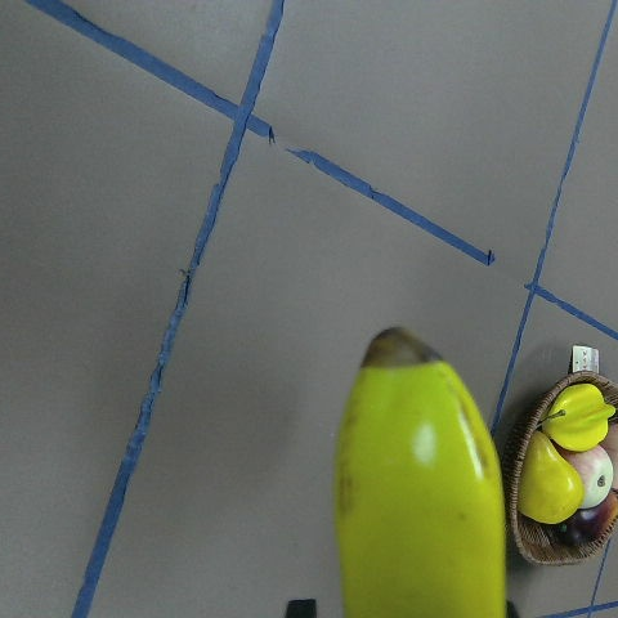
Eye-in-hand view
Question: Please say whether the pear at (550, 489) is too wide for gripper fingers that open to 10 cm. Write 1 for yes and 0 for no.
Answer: 0

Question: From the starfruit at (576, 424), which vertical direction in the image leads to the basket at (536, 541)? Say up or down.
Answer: Down.

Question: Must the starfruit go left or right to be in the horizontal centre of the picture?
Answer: Left.

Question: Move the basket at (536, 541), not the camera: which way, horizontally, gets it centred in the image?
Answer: Left.

